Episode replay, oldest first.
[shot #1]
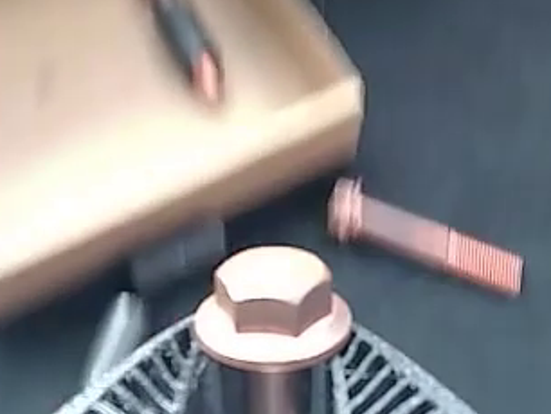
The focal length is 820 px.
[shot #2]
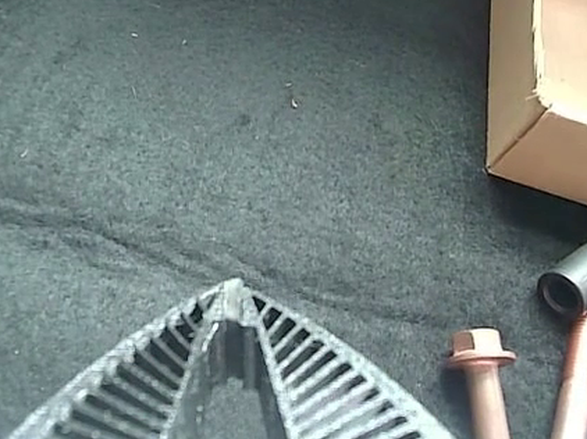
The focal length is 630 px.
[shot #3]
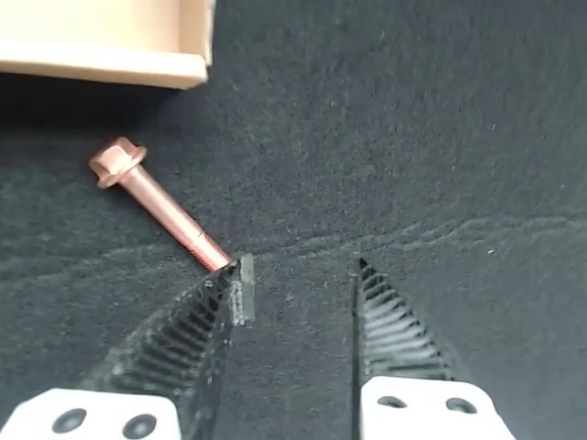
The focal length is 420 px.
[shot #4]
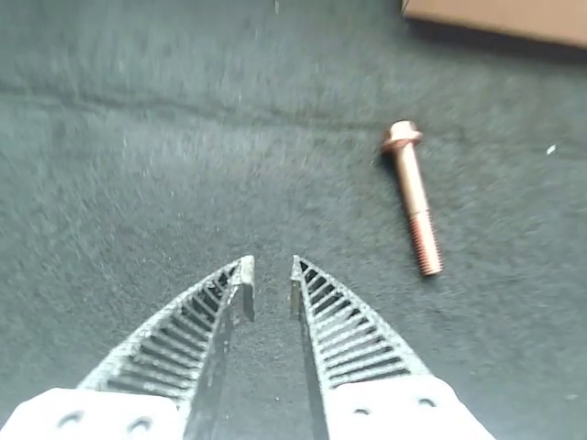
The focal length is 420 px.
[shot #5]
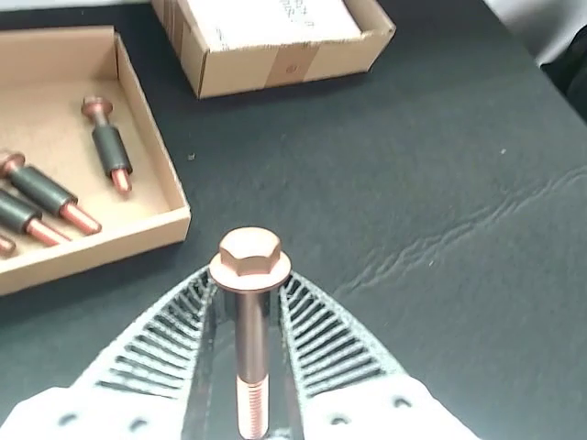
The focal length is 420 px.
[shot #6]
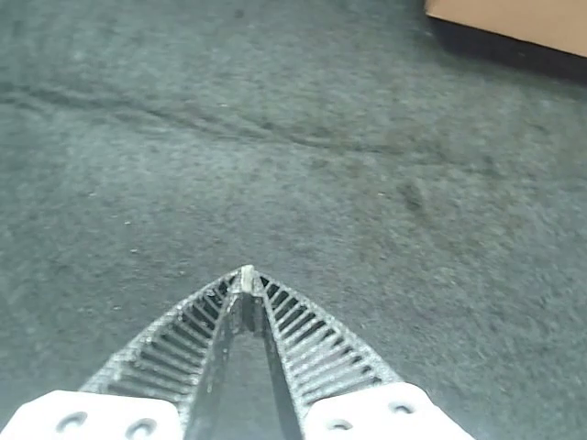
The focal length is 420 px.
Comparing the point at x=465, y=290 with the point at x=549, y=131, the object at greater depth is the point at x=549, y=131.
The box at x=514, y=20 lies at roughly 0.188 meters from the camera.
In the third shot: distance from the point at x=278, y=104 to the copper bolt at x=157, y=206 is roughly 0.059 meters
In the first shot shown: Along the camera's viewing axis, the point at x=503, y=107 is 0.341 meters out.
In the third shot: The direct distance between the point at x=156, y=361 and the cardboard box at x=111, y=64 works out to 0.071 meters.
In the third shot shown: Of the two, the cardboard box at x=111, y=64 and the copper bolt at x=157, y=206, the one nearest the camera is the cardboard box.
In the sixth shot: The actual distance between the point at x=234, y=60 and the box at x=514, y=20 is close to 0.127 meters.
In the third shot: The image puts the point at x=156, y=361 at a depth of 0.086 meters.
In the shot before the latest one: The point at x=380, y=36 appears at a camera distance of 0.372 meters.
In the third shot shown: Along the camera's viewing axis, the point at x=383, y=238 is 0.186 meters out.
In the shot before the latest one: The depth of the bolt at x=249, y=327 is 0.123 meters.
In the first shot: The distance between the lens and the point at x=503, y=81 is 0.347 meters.
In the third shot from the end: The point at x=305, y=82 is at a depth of 0.239 meters.
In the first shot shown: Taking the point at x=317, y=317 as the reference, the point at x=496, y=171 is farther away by 0.208 meters.
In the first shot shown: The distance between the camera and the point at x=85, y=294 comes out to 0.296 meters.
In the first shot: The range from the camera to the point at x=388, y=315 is 0.299 meters.
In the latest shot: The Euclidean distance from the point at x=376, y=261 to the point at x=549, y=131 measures 0.109 meters.
